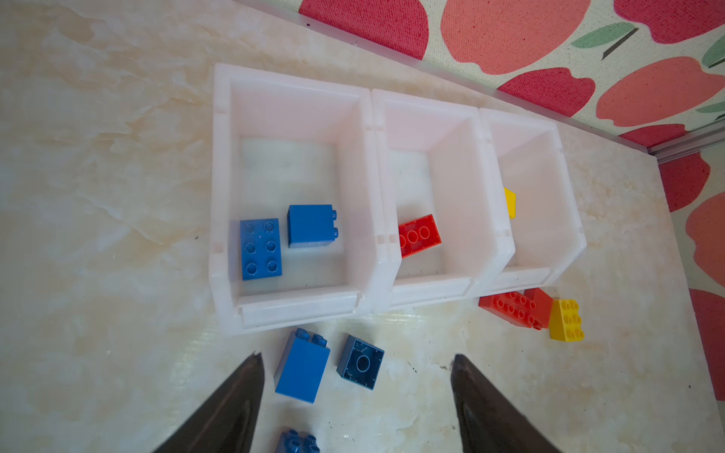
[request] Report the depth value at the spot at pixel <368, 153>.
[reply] approximately 204 millimetres
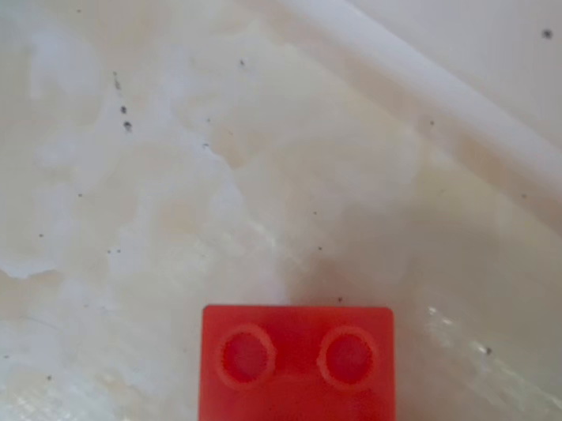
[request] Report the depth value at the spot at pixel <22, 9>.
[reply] approximately 140 millimetres
